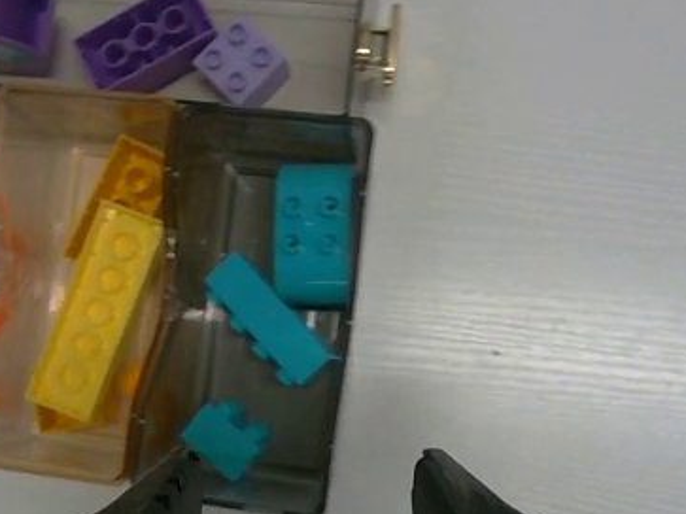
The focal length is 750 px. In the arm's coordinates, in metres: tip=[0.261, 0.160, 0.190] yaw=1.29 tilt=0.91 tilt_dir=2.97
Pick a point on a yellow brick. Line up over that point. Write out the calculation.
Yellow brick: pixel (123, 244)
Where the gripper would land: (369, 423)
Error right in the picture ≈ -0.108 m
Error up in the picture ≈ 0.082 m
Picture right, in the arm's axes = (cos(yaw), sin(yaw)) = (cos(1.29), sin(1.29)) = (0.277, 0.961)
Picture up, in the arm's axes = (-sin(yaw), cos(yaw)) = (-0.961, 0.277)
Move = error right × picture right + error up × picture up = -0.108 × (0.277, 0.961) + 0.082 × (-0.961, 0.277) = (-0.109, -0.081) m
Target = tip + move = (0.261, 0.160) + (-0.109, -0.081) = (0.152, 0.079) m
Distance to move = √((-0.109)² + (-0.081)²) = 0.136 m
Lined up before the move (within 0.02 m)? 0.136 ≥ 0.02, so no
